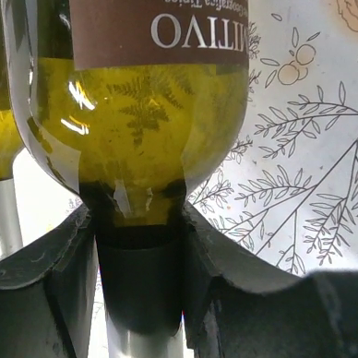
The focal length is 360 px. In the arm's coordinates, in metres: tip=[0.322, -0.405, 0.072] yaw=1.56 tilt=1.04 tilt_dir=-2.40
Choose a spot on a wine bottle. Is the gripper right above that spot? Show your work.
Wine bottle: at (142, 116)
Where the gripper would land: (226, 180)
Gap right in the picture ≈ 0.038 m (as if seen from straight overhead; perspective puts the point's pixel left of the landing spot)
Gap up in the picture ≈ 0.039 m
Picture right, in the arm's axes = (cos(yaw), sin(yaw)) = (cos(1.56), sin(1.56)) = (0.011, 1.000)
Picture up, in the arm's axes = (-sin(yaw), cos(yaw)) = (-1.000, 0.011)
Move = gap right × picture right + gap up × picture up = 0.038 × (0.011, 1.000) + 0.039 × (-1.000, 0.011) = (-0.039, 0.038) m
Target = tip + move = (0.322, -0.405) + (-0.039, 0.038) = (0.283, -0.367) m
Distance to move = √((-0.039)² + 0.038²) = 0.054 m
Lined up (within 0.02 m)? 0.054 ≥ 0.02, so no
